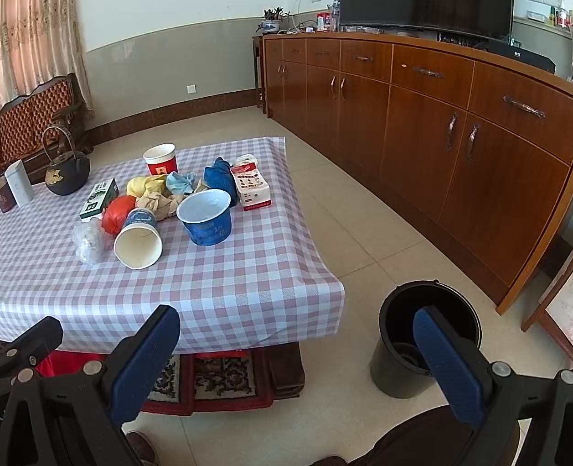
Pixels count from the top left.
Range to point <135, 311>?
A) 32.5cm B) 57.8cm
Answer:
A
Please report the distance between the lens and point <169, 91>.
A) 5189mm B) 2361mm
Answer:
B
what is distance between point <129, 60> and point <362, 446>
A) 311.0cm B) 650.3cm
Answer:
A
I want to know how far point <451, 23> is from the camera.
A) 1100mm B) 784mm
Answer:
B
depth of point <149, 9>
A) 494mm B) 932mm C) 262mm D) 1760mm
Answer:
D
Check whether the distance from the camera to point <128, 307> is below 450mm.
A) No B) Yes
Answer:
B
